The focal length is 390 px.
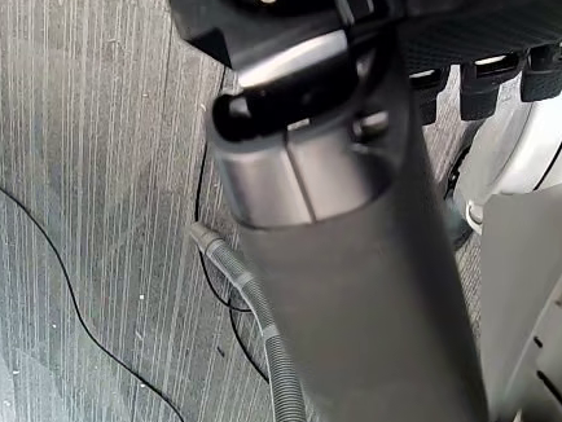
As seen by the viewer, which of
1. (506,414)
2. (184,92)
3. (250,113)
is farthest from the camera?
(184,92)

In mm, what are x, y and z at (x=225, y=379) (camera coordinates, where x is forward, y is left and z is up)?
(840, 121, -371)

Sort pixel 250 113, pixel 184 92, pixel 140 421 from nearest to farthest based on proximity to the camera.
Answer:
pixel 250 113
pixel 184 92
pixel 140 421

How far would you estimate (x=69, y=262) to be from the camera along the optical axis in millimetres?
897

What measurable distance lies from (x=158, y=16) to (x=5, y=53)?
35.1cm

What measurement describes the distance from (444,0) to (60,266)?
1.020 m

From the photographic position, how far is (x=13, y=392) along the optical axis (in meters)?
1.105

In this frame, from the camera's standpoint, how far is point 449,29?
2.35 inches

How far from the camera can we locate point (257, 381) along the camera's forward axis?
2.673 ft

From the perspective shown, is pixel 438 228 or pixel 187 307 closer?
pixel 438 228

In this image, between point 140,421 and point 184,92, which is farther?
point 140,421

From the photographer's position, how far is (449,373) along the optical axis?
0.058 meters

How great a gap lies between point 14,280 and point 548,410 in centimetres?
115.0

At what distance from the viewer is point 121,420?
0.989 m

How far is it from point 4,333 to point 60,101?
66.9 cm

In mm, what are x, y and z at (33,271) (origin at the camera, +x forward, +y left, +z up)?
(948, 583, -144)

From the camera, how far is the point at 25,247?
935 mm

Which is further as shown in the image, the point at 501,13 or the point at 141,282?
the point at 141,282

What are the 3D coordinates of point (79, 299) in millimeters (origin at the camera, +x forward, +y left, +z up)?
(917, 464, -206)

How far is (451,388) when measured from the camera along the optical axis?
0.192ft

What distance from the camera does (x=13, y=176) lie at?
88.6 centimetres

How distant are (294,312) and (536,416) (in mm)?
67

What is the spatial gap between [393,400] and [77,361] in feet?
3.676
